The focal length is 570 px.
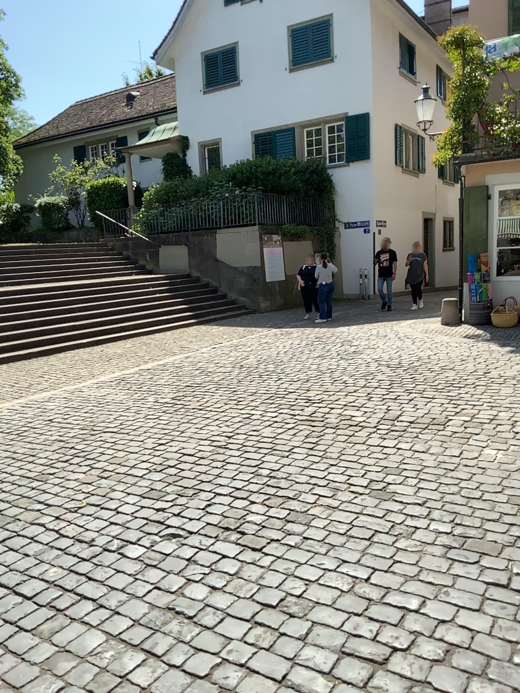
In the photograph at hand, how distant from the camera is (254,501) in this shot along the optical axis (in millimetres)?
3656

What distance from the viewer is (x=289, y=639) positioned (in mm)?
2385

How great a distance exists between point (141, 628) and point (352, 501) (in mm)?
1535

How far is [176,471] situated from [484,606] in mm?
2368

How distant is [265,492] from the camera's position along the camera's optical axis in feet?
12.4

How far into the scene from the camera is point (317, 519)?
3.39 meters

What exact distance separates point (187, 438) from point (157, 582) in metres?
2.09

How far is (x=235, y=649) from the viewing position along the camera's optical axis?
2346mm

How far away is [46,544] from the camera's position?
3305mm

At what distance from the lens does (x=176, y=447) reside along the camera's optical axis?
15.6 ft

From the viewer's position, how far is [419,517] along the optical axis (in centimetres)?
331

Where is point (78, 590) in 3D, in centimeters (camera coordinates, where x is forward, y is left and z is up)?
(287, 91, -123)

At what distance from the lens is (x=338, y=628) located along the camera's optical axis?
242cm

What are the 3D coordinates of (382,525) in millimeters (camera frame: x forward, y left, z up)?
(3252, -683, -1022)

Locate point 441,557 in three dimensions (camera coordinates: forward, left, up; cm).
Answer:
(288, -90, -107)
